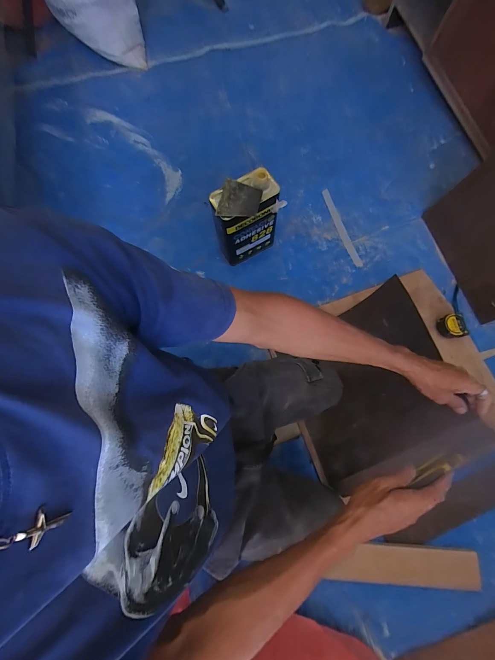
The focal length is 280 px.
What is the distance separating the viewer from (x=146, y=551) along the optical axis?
0.844 ft

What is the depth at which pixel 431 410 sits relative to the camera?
0.536 meters

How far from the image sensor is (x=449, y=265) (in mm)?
896

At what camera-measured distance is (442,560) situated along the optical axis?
0.661 meters

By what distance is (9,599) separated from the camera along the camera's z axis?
5.56 inches

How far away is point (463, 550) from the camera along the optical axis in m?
0.676

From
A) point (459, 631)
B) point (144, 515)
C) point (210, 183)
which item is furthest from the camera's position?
point (210, 183)

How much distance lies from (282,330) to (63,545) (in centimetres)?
27.6

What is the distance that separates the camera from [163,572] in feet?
0.860

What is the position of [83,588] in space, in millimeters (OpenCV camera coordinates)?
(-112, 175, 192)

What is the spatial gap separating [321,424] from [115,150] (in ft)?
3.943

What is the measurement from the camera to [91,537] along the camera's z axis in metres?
0.182

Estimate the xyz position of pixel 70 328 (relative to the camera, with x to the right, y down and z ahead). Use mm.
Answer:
(-114, -1, 182)

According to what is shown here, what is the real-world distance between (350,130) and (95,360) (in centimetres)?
129.5

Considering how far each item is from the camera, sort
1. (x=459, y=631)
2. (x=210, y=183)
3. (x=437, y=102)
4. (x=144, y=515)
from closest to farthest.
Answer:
(x=144, y=515) → (x=459, y=631) → (x=210, y=183) → (x=437, y=102)

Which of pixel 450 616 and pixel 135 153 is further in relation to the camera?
pixel 135 153

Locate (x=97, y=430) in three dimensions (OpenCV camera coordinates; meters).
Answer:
(-0.099, 0.067, 0.187)

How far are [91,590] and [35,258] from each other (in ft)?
0.751

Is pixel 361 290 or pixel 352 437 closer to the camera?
pixel 352 437

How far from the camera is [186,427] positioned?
0.300 m

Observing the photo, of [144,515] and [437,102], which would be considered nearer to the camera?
[144,515]

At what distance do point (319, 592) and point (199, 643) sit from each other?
50.9 cm

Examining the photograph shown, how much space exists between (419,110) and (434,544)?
148.9cm
